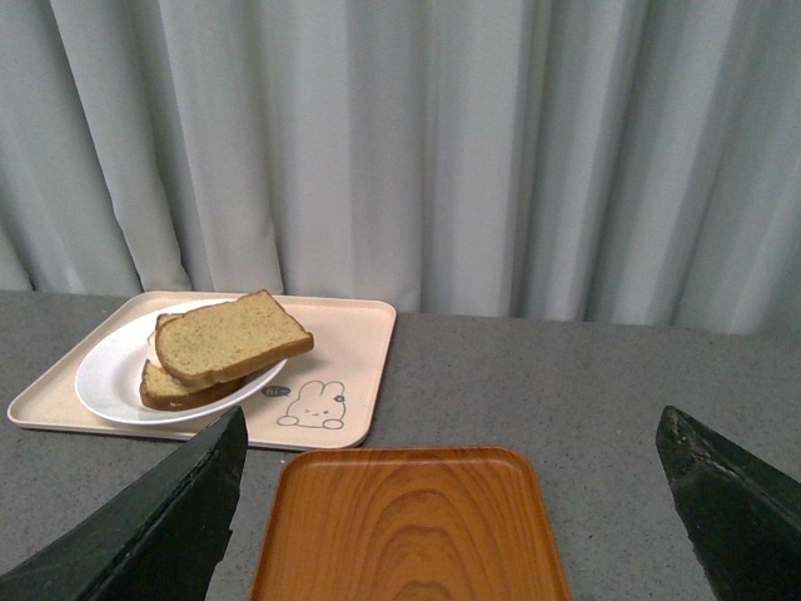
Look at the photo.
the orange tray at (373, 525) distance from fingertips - 34.3 centimetres
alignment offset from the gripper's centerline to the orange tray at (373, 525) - left by 3.1 centimetres, down by 28.7 centimetres
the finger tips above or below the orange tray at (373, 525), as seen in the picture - above
